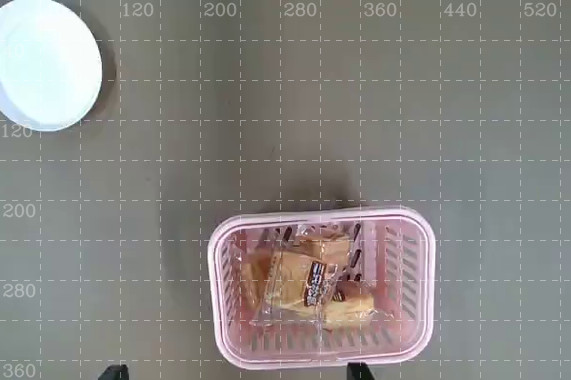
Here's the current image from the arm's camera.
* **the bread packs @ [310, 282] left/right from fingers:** Right 69mm
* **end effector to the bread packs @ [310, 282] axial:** 316mm
